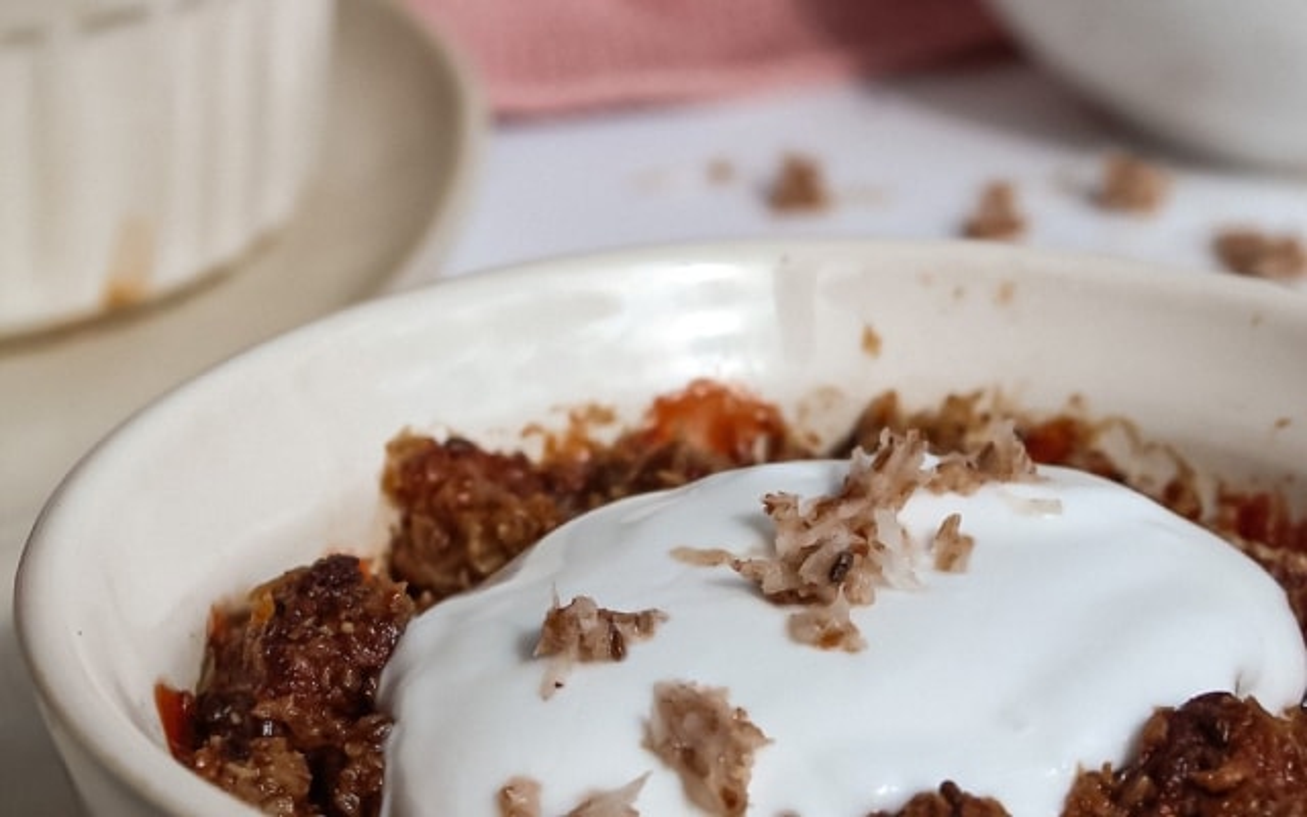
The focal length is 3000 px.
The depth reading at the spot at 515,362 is 27.5 cm.
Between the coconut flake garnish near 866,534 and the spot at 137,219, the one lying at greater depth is the spot at 137,219.
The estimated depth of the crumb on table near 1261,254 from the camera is 39.7 cm.
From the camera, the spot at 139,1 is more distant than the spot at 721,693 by 12.4 cm.
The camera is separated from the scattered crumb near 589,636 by 22.6 cm.
